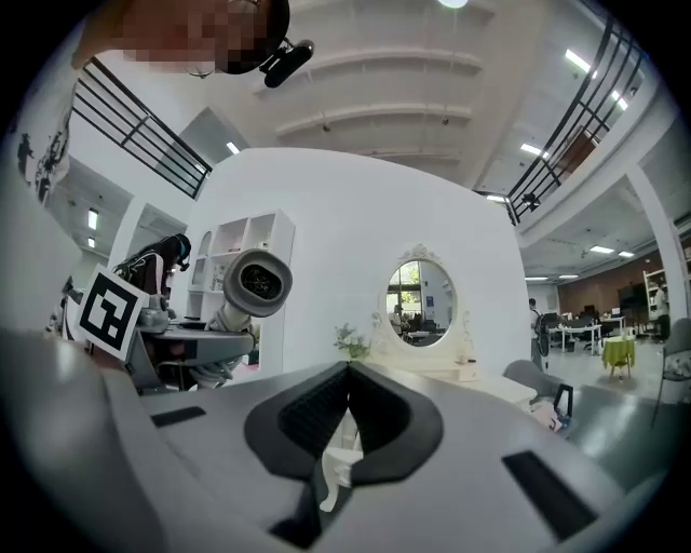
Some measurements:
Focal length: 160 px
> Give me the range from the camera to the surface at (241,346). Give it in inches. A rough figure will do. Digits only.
6
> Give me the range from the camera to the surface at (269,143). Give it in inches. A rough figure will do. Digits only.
144
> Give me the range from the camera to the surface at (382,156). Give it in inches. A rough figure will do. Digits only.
166
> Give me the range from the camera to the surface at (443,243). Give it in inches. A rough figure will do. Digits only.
41
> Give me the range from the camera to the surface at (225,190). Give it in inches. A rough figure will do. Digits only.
72
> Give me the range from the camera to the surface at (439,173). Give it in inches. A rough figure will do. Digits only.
168
